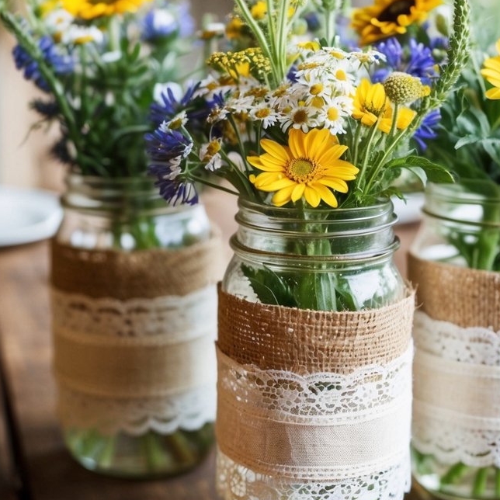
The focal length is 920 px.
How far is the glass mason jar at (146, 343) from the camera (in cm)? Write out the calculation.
Opposite edges: (141, 179), (129, 477)
Actual size ≈ 23.1 cm
Size in pixels = sqrt((141 - 129)^2 + (477 - 179)^2) = 298 px
Distance = focal length * actual size / size in pixels = 920 * 23.1 / 298 = 71.3 cm
